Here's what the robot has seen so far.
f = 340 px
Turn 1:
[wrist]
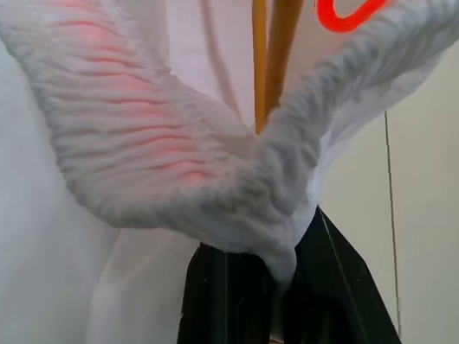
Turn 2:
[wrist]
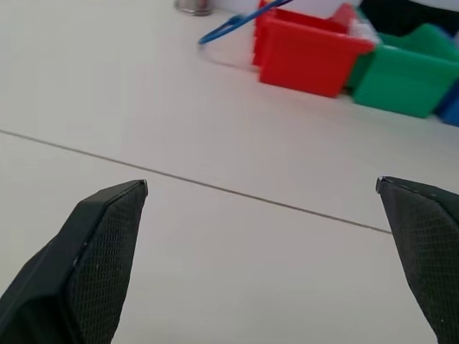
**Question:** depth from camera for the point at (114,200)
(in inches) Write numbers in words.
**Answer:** Three inches.

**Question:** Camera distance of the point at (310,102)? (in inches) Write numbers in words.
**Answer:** Sixteen inches.

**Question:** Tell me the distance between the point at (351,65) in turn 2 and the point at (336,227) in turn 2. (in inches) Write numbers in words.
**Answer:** Nine inches.

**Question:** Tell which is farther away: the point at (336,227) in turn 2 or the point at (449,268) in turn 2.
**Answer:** The point at (336,227) in turn 2.

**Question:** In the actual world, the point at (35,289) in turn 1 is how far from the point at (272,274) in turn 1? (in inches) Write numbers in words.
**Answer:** Four inches.

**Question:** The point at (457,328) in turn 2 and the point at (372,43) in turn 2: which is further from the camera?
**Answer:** The point at (372,43) in turn 2.

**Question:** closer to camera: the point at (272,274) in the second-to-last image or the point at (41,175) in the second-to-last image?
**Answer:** The point at (272,274) in the second-to-last image.

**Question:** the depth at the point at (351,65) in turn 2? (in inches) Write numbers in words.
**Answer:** Fifteen inches.

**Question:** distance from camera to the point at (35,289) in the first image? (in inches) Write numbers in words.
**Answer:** Five inches.

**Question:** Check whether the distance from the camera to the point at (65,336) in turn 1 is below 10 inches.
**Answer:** Yep.

